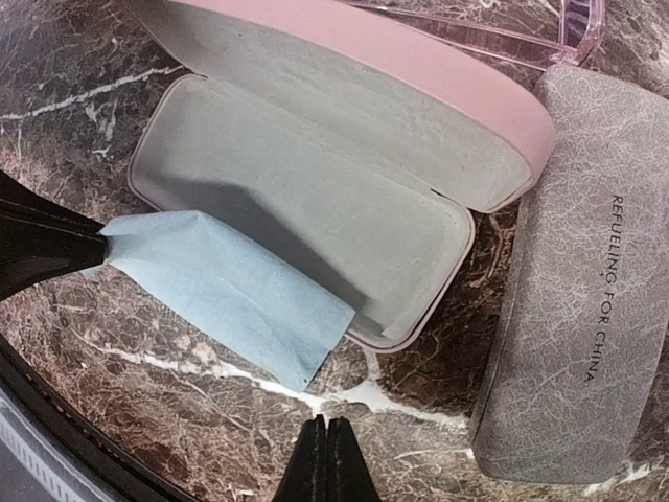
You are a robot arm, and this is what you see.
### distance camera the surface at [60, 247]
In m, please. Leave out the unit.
0.105

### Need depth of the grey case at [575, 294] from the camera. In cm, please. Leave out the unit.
10.0

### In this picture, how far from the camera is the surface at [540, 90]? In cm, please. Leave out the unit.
10.8

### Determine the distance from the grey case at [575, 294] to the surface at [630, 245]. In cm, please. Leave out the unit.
2.9

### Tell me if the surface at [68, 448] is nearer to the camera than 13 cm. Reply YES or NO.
NO

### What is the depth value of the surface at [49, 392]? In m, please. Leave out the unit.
0.204

